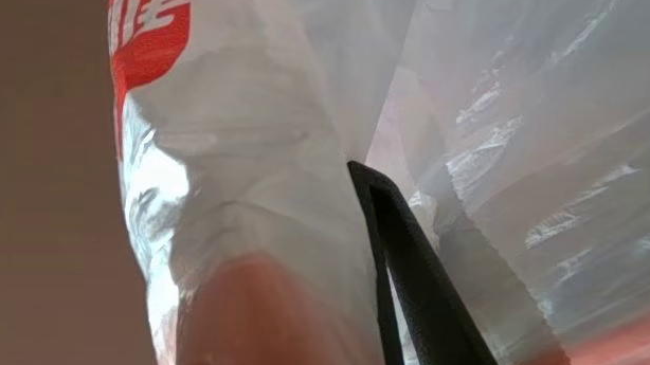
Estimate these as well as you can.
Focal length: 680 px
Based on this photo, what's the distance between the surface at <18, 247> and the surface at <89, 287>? approx 3.8 inches
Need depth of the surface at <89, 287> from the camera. The camera is 30.8 inches from the surface at <89, 287>.
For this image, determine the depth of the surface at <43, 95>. The surface at <43, 95> sits about 31.7 inches away.
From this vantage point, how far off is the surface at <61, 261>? 30.9 inches from the camera.
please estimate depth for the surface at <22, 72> That's 31.8 inches.
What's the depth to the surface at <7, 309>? Approximately 30.6 inches.
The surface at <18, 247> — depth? Somewhere near 30.9 inches.
